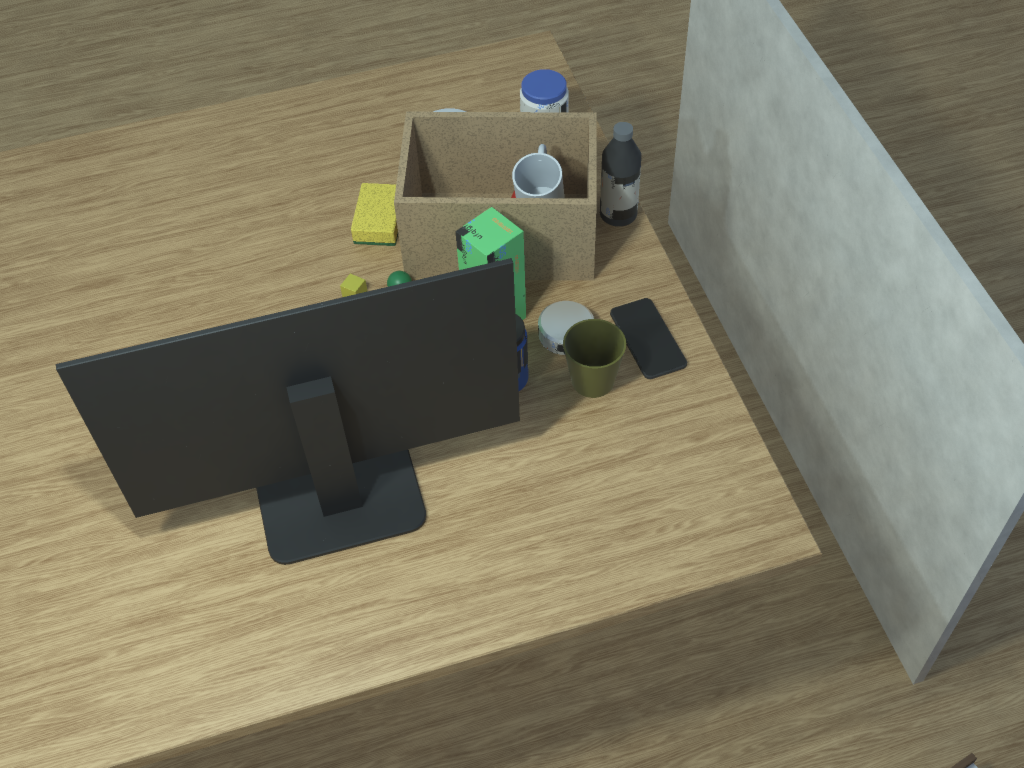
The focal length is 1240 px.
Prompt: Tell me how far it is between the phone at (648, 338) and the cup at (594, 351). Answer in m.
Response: 0.09

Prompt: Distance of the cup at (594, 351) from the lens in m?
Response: 1.85

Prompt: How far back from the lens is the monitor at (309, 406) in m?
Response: 1.51

